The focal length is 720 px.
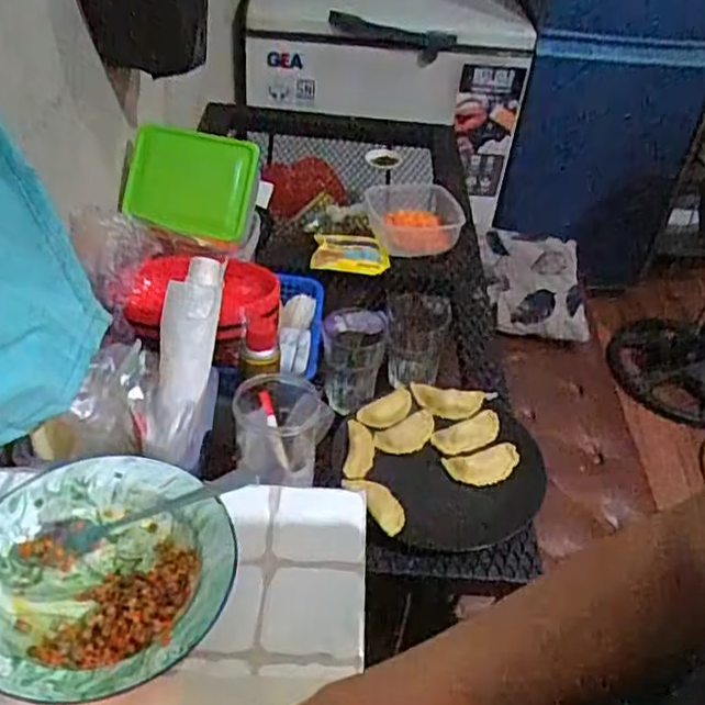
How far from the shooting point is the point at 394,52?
1916mm

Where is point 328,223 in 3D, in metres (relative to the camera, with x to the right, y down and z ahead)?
(-0.042, -0.229, 1.283)

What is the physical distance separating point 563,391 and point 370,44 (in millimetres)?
1058

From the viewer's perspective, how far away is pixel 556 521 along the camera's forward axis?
3.999 ft

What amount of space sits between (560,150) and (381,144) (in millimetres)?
963

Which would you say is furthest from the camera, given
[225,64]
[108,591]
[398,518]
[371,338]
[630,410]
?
[630,410]

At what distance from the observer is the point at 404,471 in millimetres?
899

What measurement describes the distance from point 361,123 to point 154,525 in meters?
1.177

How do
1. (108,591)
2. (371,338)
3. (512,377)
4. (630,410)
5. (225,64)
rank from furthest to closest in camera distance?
(630,410), (225,64), (512,377), (371,338), (108,591)

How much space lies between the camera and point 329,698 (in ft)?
1.447

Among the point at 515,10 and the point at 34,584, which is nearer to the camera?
the point at 34,584

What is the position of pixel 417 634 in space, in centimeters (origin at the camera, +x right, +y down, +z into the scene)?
(7.1, 30.8, 79.0)

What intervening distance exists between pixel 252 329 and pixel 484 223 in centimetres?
166.9

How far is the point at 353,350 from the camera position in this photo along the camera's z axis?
0.942m

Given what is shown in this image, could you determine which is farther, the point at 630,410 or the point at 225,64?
the point at 630,410

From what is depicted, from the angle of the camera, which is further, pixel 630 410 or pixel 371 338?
pixel 630 410

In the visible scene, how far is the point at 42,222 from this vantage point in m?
0.669

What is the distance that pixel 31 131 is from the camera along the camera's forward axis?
821 millimetres

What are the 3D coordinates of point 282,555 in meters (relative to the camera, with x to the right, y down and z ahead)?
(-0.060, 0.174, 0.621)

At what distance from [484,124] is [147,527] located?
170.7 cm

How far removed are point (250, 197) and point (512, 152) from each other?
4.267ft

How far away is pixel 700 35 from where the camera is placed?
203.7 cm

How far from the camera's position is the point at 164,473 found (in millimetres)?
645
